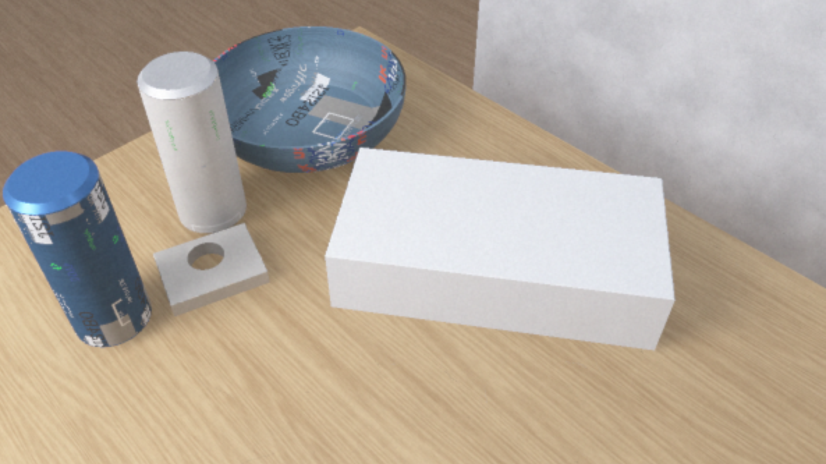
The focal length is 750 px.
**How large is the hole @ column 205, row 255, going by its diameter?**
0.027 metres

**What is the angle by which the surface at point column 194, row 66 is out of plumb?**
90 degrees

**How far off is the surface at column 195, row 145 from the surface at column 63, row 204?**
0.118 metres

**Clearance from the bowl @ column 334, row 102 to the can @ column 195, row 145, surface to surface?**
0.008 metres

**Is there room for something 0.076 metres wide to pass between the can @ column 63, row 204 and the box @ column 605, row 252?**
yes

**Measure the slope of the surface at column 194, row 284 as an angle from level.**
0 degrees

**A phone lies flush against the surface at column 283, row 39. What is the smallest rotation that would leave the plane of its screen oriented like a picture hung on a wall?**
6 degrees

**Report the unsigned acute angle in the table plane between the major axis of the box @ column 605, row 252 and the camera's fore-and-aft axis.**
81 degrees

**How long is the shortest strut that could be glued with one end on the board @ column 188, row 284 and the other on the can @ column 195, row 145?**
0.007 metres

